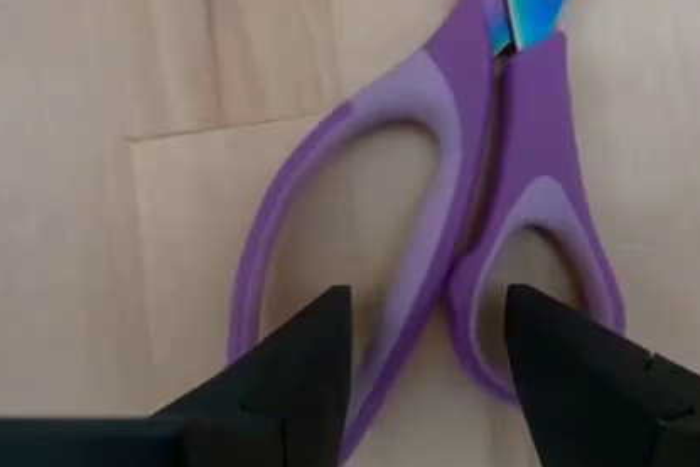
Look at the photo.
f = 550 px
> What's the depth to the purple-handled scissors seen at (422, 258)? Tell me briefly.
That's 110 mm.
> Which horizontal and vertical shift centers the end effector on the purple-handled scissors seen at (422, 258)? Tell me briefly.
You'd go 1 mm left and 9 mm up.
